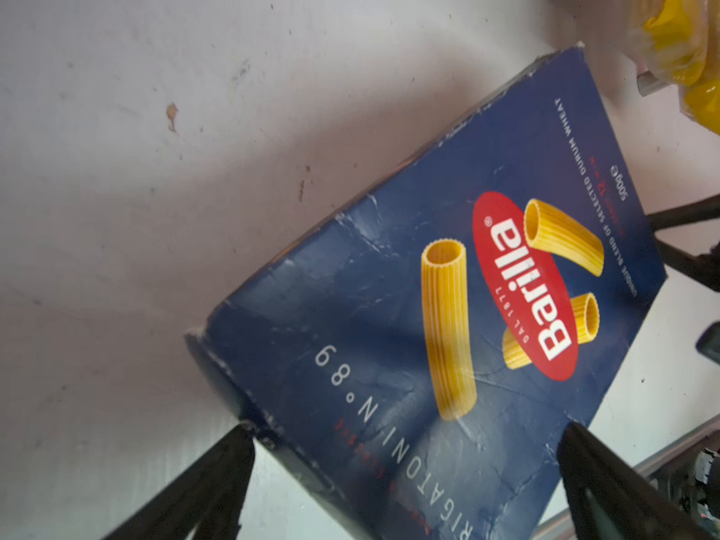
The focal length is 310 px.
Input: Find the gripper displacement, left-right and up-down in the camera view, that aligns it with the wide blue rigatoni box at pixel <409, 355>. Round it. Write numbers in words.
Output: Right by zero centimetres; up by two centimetres
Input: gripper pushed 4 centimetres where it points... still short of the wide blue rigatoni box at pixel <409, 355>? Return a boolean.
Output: False
